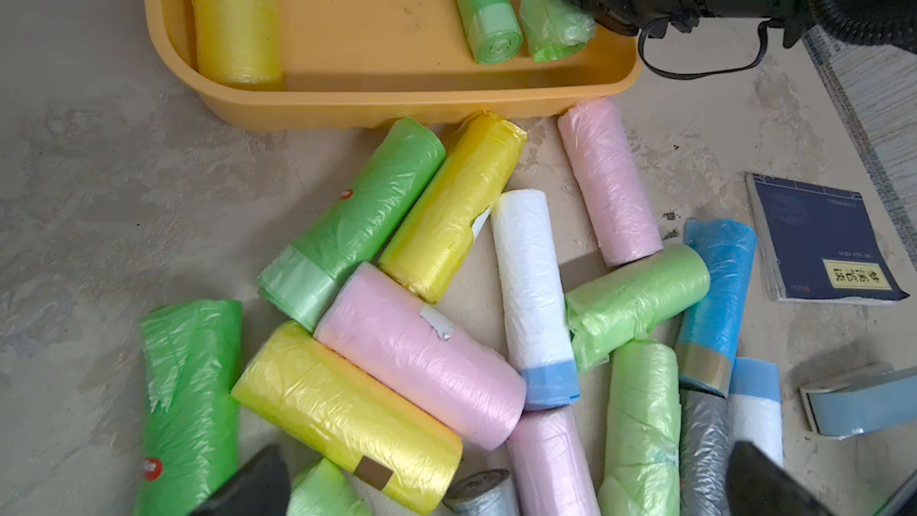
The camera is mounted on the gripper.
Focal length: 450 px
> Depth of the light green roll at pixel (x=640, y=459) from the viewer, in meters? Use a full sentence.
The light green roll at pixel (x=640, y=459) appears at a camera distance of 0.302 meters.
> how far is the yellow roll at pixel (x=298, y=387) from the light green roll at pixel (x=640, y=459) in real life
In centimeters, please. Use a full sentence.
The light green roll at pixel (x=640, y=459) and the yellow roll at pixel (x=298, y=387) are 22.2 centimeters apart.
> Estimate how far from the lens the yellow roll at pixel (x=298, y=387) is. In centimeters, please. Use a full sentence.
From where the picture was taken, the yellow roll at pixel (x=298, y=387) is about 24.1 centimeters away.
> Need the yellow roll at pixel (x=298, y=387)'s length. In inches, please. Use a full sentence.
In the real world, the longest dimension of the yellow roll at pixel (x=298, y=387) is about 5.0 inches.
